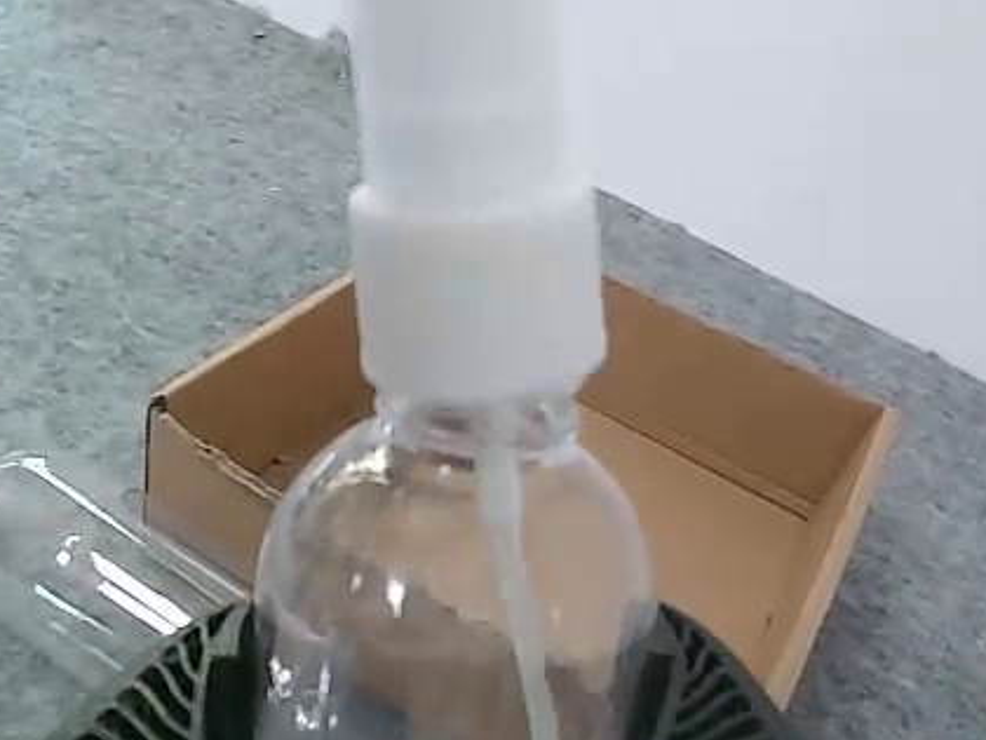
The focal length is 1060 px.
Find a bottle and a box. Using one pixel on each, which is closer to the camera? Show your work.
Bottle: at (92, 586), depth ≈ 25.2 cm
Box: at (745, 459), depth ≈ 34.5 cm
Comparison: 25.2 < 34.5
Answer: bottle
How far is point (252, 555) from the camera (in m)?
0.25
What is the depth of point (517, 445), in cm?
9.6
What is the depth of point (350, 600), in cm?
10.2
